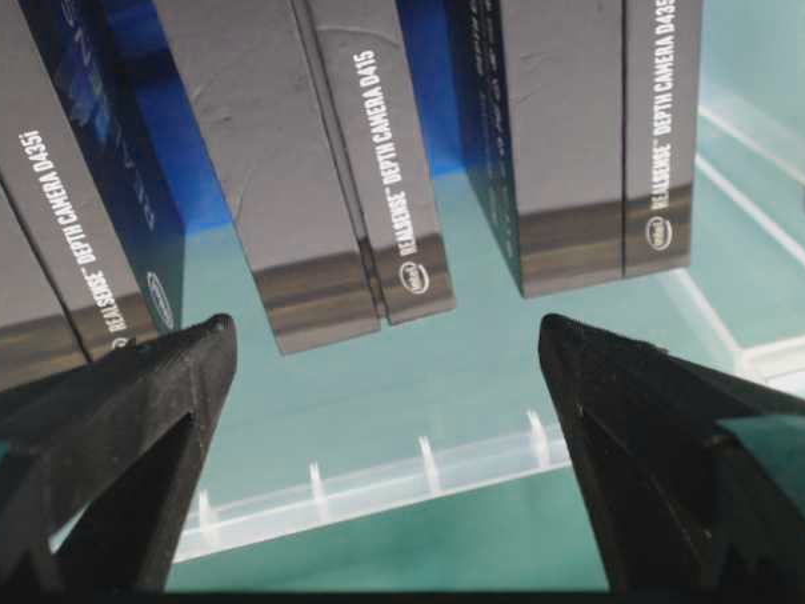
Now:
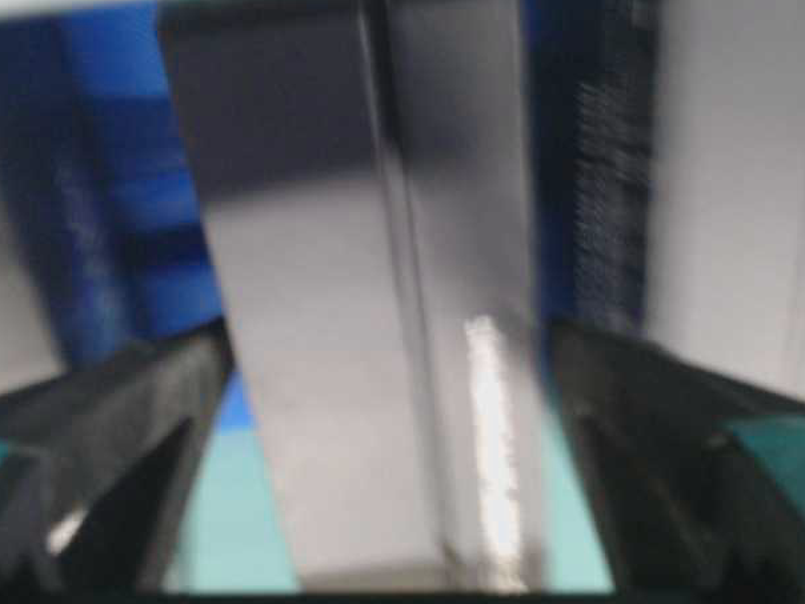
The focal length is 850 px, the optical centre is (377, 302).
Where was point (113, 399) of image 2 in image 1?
on the gripper
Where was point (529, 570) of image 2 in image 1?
[428, 258]
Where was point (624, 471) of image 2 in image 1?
on the gripper
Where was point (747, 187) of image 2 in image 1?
out of view
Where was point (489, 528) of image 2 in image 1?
[391, 222]
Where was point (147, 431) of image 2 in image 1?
on the gripper
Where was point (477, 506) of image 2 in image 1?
[379, 202]
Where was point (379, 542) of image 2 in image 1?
[308, 237]
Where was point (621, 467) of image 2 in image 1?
on the gripper
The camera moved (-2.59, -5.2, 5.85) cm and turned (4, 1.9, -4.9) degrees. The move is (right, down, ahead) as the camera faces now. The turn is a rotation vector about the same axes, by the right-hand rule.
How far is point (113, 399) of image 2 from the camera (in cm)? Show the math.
Match in image 1: it moves with the camera, so can't triangulate
Depth by eye: about 11.5 cm
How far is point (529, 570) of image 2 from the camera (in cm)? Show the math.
Match in image 1: (428, 258)
Lens distortion: small
Corrected for the turn = (428, 258) rotated by (-4, -1.9, 4.9) degrees = (401, 321)
Disparity in y = 321 - 570 = -249 px
Pixels from centre = 321 - 302 = 19 px
Depth = (focal length * move down - pixels from centre * move ahead) / disparity = (850 * (-5.2) - 19 * 5.85) / (-249) = (-4420 - 111.15) / (-249) = -4531.15 / (-249) = 18.2 cm
